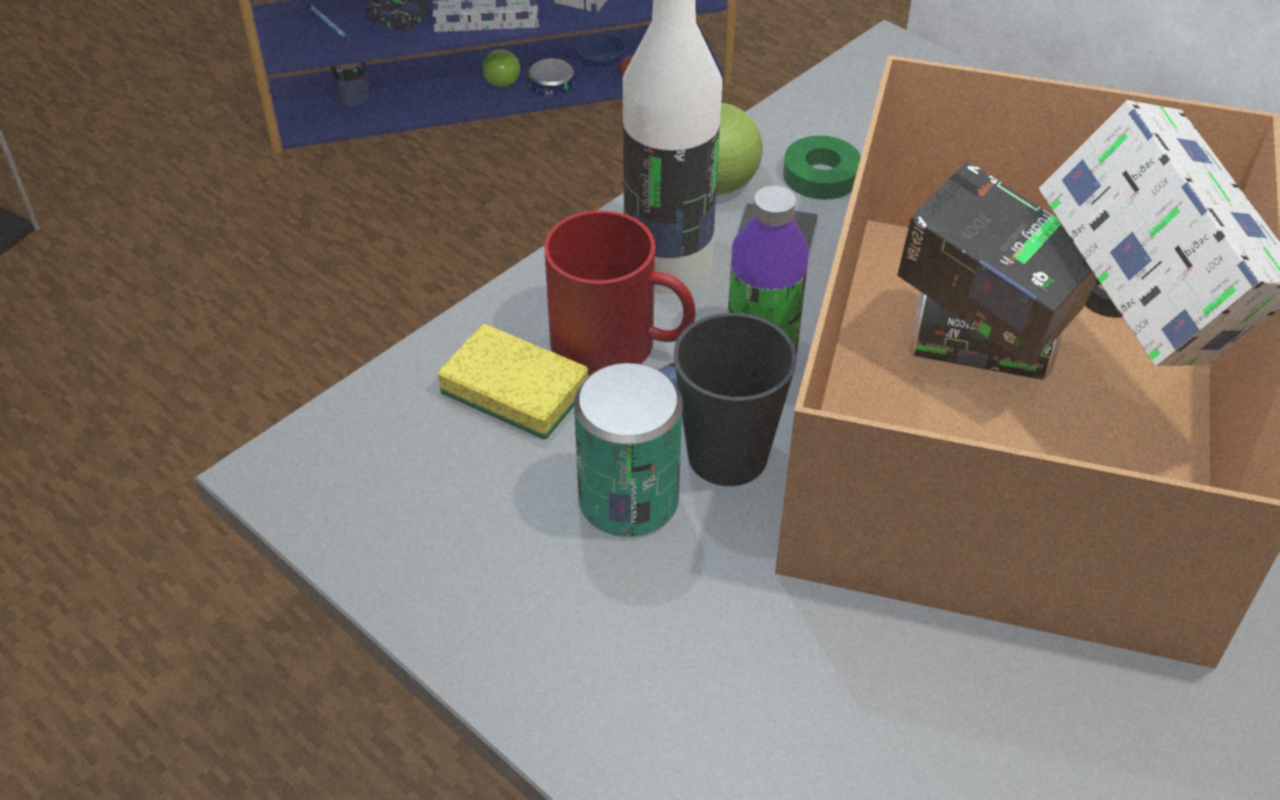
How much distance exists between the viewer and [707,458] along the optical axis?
3.425 ft

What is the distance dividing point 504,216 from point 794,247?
1478mm

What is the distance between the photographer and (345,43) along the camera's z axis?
2.545 meters

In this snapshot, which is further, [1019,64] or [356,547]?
[1019,64]

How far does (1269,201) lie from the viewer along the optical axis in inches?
41.46

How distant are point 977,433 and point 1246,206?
0.255 meters

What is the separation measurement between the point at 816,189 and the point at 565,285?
31.4 centimetres

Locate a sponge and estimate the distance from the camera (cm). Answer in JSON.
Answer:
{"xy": [512, 381], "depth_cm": 110.4}

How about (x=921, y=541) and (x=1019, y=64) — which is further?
(x=1019, y=64)

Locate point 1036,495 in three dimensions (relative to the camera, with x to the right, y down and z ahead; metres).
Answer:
(0.244, 0.059, 0.885)

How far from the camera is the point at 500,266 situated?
7.862 ft

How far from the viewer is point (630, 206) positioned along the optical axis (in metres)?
1.162

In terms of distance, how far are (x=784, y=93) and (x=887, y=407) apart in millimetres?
423

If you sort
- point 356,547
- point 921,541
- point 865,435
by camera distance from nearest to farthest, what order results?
point 865,435, point 921,541, point 356,547

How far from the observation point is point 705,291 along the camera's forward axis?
47.66 inches

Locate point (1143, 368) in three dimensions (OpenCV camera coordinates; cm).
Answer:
(40.2, -2.5, 114.6)

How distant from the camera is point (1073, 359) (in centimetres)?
115.3

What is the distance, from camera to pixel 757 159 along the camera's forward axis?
4.146ft
